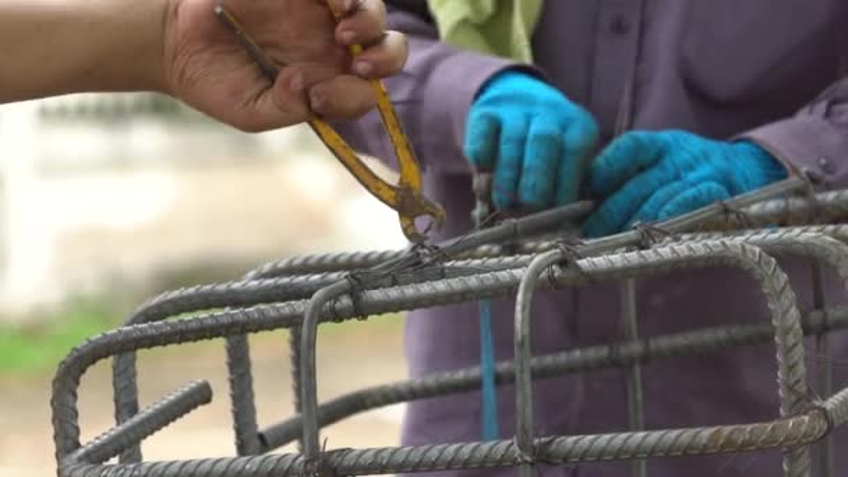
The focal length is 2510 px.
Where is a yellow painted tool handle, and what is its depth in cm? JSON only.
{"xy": [354, 163], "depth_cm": 172.0}
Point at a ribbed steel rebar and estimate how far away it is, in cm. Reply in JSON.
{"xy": [292, 318], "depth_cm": 159.3}
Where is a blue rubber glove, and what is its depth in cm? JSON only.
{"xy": [671, 177], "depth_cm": 191.7}
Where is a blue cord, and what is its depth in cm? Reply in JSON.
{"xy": [488, 373], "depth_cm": 182.8}
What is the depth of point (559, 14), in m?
2.094
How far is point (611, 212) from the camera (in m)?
1.906
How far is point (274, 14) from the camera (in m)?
1.756
